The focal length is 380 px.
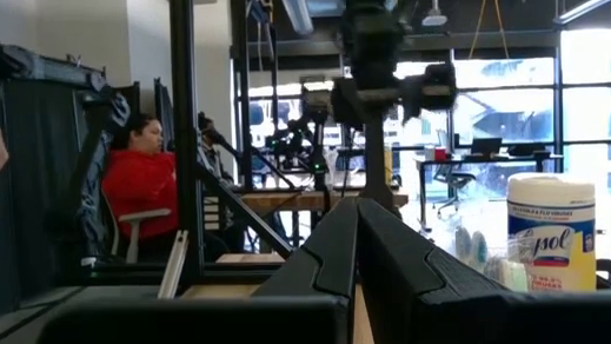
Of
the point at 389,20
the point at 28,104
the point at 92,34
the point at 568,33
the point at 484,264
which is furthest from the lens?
the point at 568,33

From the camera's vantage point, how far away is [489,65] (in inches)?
162.68

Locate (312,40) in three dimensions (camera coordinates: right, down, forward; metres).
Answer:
(0.080, -1.450, 4.160)

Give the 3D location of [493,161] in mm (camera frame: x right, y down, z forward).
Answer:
(1842, -98, 3644)

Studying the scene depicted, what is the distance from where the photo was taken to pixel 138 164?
2.100 m

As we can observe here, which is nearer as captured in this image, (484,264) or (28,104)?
(484,264)

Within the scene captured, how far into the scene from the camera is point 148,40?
3.743m

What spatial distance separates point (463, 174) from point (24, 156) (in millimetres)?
3635

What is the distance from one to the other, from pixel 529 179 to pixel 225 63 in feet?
11.348

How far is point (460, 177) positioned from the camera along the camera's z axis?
3721mm

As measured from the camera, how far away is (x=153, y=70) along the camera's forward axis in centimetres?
378.0

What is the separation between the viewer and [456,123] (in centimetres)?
426.3

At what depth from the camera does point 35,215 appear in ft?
9.097

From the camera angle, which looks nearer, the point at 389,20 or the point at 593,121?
the point at 389,20

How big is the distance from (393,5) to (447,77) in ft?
0.364

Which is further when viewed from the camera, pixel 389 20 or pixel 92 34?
pixel 92 34

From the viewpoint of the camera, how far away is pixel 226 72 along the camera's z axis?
362.3cm

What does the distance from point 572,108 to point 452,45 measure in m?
1.494

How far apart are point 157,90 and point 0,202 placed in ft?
5.469

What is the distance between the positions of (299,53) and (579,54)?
10.093ft

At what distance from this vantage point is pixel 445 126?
4197mm

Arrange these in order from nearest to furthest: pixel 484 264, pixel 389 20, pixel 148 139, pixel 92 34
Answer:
pixel 484 264 → pixel 389 20 → pixel 148 139 → pixel 92 34

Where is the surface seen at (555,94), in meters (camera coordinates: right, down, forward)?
(2.773, -0.854, 4.050)
